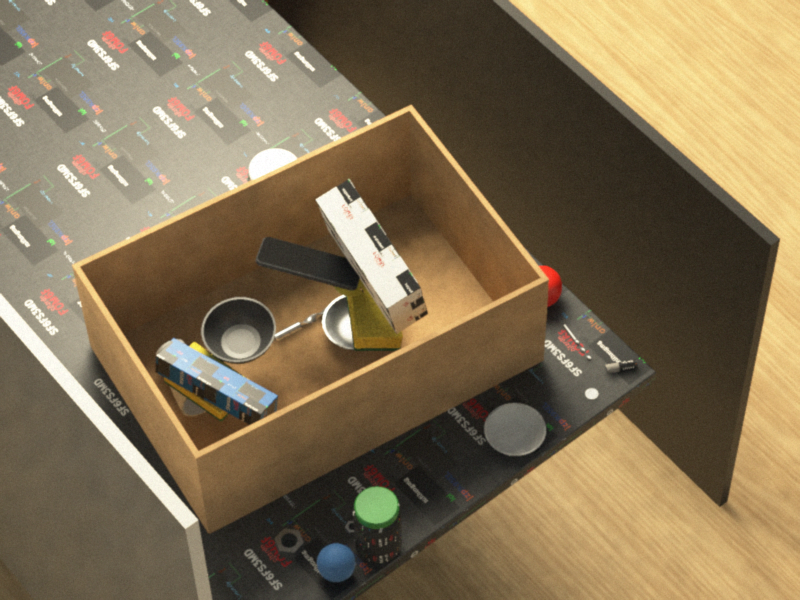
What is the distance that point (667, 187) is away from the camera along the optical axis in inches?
145.99

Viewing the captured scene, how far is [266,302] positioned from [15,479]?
1.600 ft

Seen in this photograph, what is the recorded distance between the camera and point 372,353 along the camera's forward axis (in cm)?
362.7

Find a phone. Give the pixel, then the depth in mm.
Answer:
(307, 263), 3526 mm

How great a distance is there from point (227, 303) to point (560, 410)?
543 millimetres

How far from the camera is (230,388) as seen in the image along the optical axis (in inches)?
135.21

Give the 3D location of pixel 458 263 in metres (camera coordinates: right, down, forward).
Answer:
(0.095, -0.059, 3.726)

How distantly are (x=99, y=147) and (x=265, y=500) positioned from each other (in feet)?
2.50

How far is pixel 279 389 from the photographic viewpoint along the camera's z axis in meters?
3.59

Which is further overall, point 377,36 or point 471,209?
point 377,36

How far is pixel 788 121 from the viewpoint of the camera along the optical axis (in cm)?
472.7

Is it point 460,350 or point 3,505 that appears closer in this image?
point 460,350

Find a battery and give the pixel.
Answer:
[621, 366]

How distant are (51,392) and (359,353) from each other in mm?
678

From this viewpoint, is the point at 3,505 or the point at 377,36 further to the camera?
the point at 377,36

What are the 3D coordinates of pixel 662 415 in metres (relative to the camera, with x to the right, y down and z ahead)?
(0.480, 0.211, 4.189)

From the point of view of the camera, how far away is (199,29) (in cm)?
403.0

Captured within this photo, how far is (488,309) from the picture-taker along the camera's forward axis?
3408 millimetres

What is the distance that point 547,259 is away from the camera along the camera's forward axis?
4224mm
